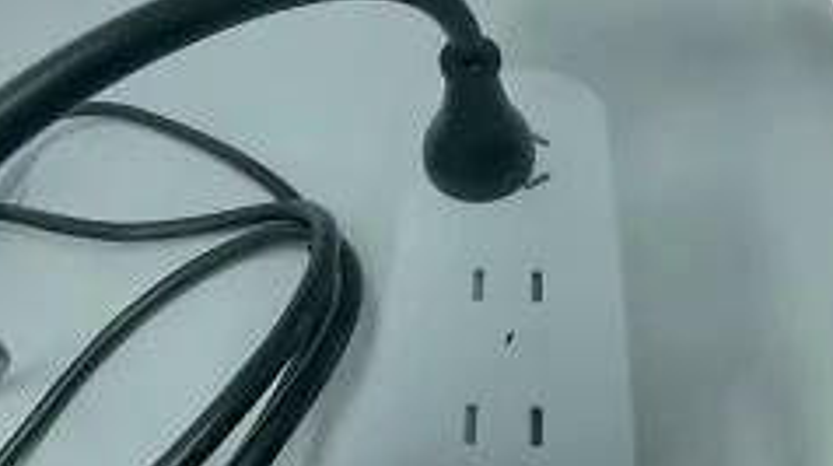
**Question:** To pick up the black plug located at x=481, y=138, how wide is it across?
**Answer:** 22 mm

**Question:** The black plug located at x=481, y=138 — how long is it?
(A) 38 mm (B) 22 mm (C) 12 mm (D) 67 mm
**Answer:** A

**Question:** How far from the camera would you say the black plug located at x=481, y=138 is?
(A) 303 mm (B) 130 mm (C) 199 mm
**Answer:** B

